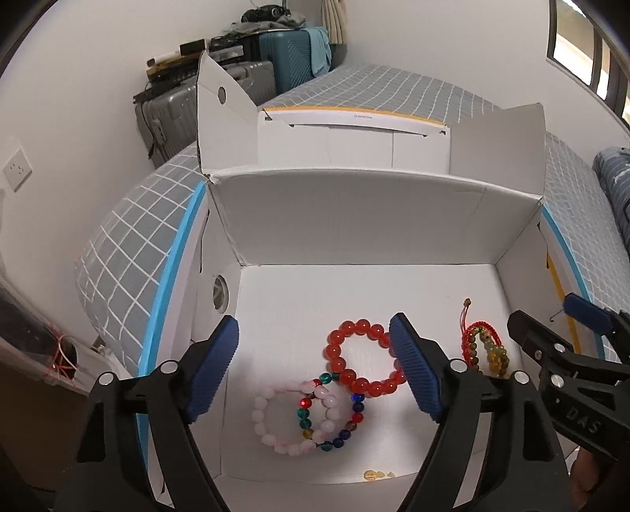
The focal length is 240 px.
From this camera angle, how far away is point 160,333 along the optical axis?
10.4cm

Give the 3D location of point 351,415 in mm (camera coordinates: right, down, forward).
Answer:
(32, 133, 173)

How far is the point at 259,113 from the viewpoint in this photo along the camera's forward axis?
1.142ft

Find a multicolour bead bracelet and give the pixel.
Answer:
[339, 421]

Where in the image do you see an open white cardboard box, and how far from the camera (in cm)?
[354, 220], 21.0 cm

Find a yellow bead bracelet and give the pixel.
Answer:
(486, 347)

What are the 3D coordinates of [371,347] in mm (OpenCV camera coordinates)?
(55, 83, 213)

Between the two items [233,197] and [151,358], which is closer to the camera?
[151,358]

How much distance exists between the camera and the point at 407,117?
0.355 meters

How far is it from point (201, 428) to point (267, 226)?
0.181 meters

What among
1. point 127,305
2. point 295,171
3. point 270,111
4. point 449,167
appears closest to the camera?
point 295,171

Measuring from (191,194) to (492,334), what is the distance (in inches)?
17.70

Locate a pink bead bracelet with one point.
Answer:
[275, 425]

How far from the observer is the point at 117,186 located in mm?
594

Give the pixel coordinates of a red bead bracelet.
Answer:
[364,358]

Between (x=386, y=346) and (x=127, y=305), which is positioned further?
(x=127, y=305)

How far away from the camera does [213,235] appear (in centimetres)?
18.6

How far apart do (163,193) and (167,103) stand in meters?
0.325

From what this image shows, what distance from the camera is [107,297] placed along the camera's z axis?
239 mm

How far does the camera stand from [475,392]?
54mm

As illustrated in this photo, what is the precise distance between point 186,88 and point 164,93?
0.293 feet

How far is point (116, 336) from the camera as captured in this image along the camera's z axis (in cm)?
22.1
